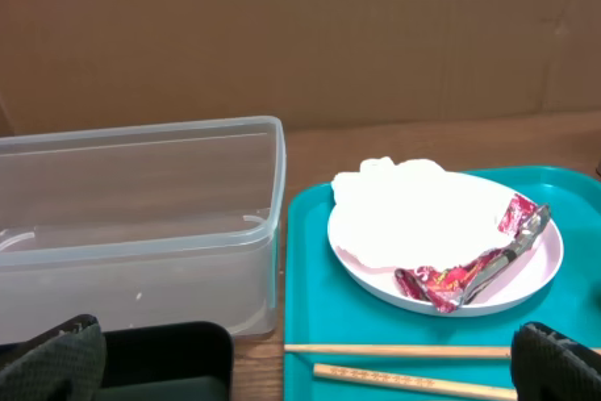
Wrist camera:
Is the red wrapper at pixel (433, 285) closer to the image's right edge than to its left edge?

yes

In a Cartesian frame with y pointing up over the image, would subtracting the y of the chopstick at pixel (359, 350) from the y of the red wrapper at pixel (433, 285) give a negative or positive number?

positive

Which of the chopstick at pixel (359, 350) or the red wrapper at pixel (433, 285) survives longer if the picture is cropped upward from its bottom?

the red wrapper

